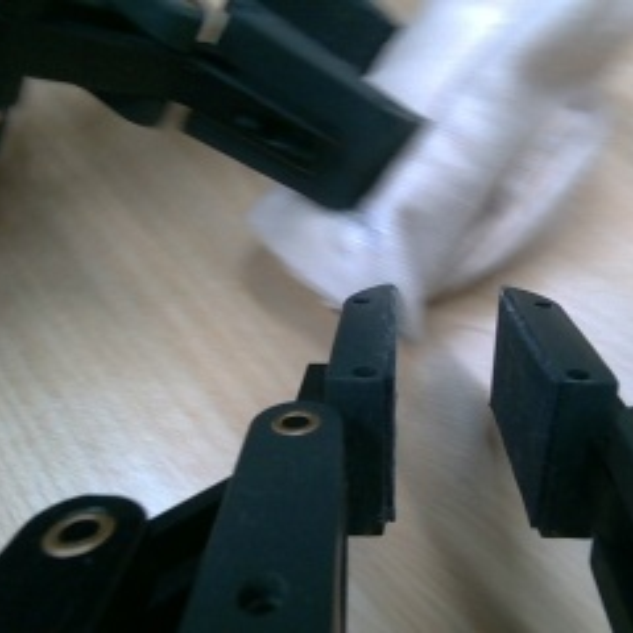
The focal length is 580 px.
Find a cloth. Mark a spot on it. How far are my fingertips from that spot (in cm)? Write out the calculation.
Where the fingertips would meet: pixel (445, 349), depth ≈ 11.2 cm
Cloth: pixel (497, 64), depth ≈ 10.7 cm
Forward = object depth - fingertip depth = 10.7 - 11.2 = -0.5 cm
Right of the fingertips ≈ 0.9 cm
Down from the fingertips ≈ -5.4 cm
Straight-line distance = sqrt(forward^2 + right^2 + down^2) = sqrt((-0.5)^2 + 0.9^2 + (-5.4)^2) = 5.5 cm
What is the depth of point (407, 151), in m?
0.111
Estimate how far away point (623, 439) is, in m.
0.066
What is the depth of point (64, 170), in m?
0.158
